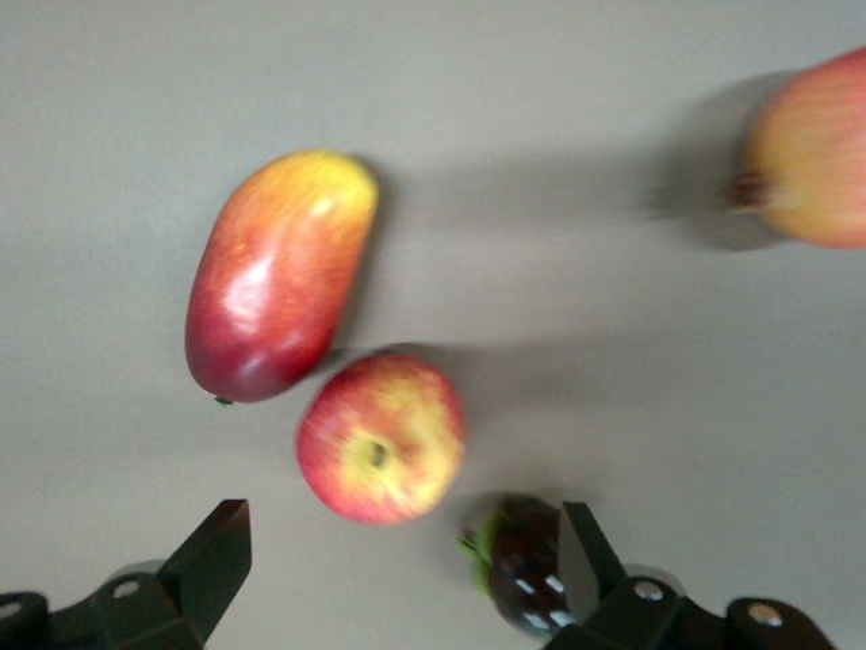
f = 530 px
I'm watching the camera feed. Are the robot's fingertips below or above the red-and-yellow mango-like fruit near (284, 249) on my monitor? below
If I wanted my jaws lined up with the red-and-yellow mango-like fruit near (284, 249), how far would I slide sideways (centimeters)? 5 cm left
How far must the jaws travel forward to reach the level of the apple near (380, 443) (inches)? 2 in
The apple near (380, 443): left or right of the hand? left
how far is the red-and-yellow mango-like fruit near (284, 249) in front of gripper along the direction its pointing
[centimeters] 5 cm
